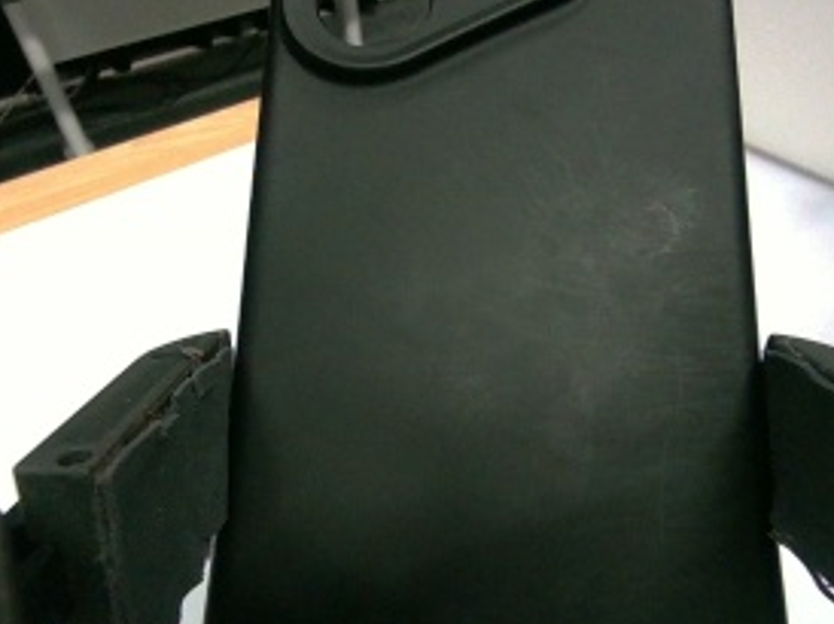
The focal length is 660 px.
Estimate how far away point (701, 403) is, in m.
0.08
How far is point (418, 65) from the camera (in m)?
0.09
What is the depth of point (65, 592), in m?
0.07
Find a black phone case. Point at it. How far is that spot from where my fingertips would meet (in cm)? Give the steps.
Where the fingertips would meet: pixel (488, 394), depth ≈ 11.4 cm
Black phone case: pixel (497, 555), depth ≈ 8.3 cm
Ahead = object depth - fingertip depth = 8.3 - 11.4 = -3.1 cm
Right of the fingertips ≈ -0.1 cm
Down from the fingertips ≈ 1.8 cm
Straight-line distance = √(ahead² + right² + down²) = √((-3.1)² + (-0.1)² + 1.8²) = 3.6 cm
